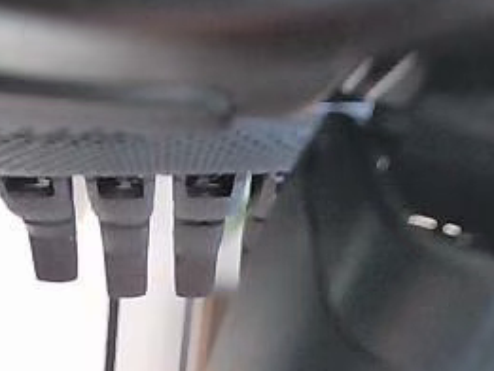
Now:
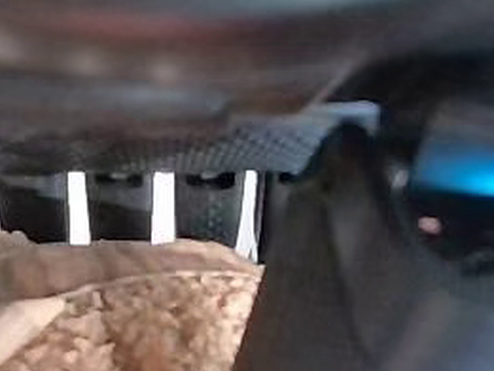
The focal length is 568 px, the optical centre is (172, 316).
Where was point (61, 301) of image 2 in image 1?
out of view
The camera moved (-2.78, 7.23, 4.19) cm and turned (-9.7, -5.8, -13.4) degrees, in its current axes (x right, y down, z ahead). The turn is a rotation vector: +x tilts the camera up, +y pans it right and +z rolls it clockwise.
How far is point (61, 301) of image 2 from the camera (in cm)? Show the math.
In image 1: out of view, so can't triangulate
Depth by eye ≈ 9.0 cm
